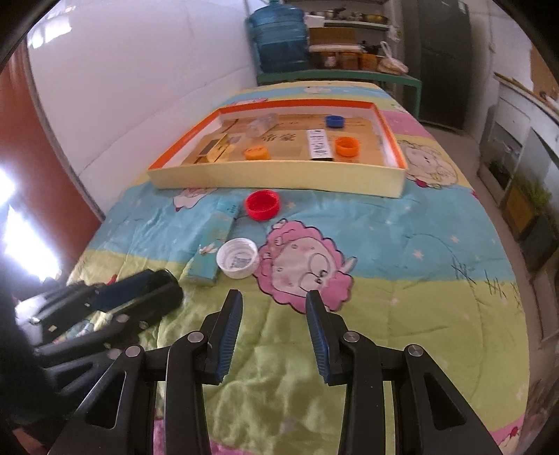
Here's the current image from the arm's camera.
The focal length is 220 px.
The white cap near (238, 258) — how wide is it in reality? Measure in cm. Best guess: 3.1 cm.
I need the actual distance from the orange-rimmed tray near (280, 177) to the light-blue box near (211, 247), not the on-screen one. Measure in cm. ~9.2 cm
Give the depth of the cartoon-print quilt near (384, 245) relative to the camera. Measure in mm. Looks like 152 mm.
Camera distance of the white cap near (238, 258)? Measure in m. It's roughly 0.159 m from the lens.
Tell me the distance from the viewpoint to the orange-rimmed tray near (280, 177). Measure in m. Around 0.201 m.
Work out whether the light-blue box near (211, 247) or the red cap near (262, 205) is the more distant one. The red cap, by depth.
